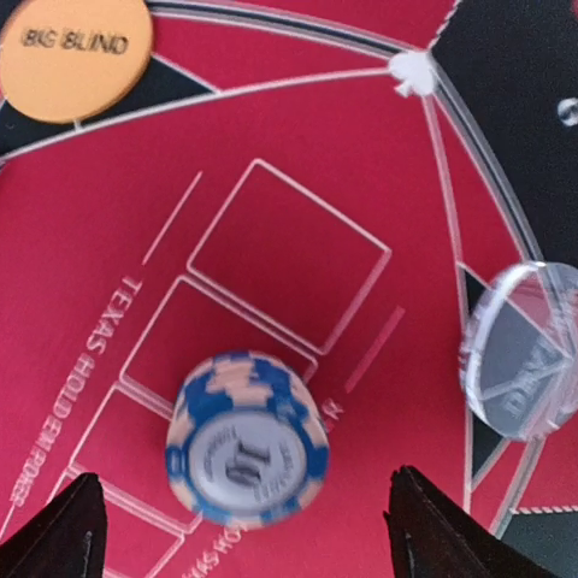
(1) Relative to the hand, does the orange disc at pixel 74,54 fall on the left or right?
Solution: Left
(2) Current distance from fingertips to the blue-and-white chip at pixel 247,446?
Solution: 0.6 inches
(3) What's the distance from my viewpoint to the orange disc at pixel 74,54?
Solution: 4.0 inches
